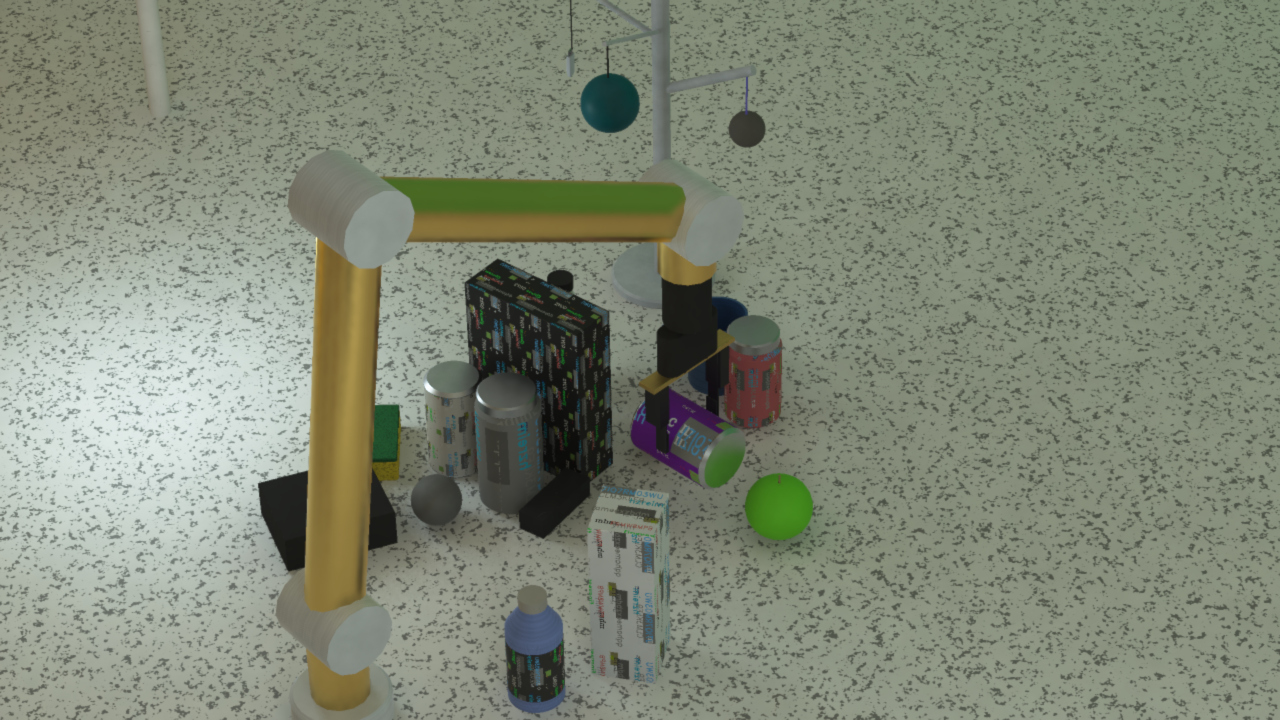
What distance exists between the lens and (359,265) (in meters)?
2.954

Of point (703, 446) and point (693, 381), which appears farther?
point (693, 381)

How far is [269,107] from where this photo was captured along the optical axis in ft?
13.818

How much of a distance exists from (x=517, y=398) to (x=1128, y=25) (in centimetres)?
126.7

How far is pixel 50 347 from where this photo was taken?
3814 mm

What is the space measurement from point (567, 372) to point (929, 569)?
17.61 inches

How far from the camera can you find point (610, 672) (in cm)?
335.4

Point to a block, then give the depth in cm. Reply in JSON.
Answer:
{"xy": [554, 503], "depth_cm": 354.0}

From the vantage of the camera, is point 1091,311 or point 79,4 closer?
point 1091,311

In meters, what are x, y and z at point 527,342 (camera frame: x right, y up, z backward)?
(-0.123, 0.019, -3.523)

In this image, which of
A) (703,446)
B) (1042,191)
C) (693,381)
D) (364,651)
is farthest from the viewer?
(1042,191)

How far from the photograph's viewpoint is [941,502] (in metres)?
3.571

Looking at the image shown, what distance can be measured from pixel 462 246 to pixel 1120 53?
95.6cm

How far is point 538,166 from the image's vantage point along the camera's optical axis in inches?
161.29

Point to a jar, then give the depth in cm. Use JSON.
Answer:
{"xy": [754, 372], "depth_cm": 362.0}

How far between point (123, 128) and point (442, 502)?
36.38 inches

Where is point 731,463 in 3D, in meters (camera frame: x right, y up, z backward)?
(0.099, -0.112, -3.475)

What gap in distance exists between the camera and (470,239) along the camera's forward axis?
10.071ft

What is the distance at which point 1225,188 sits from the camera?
403.8 centimetres
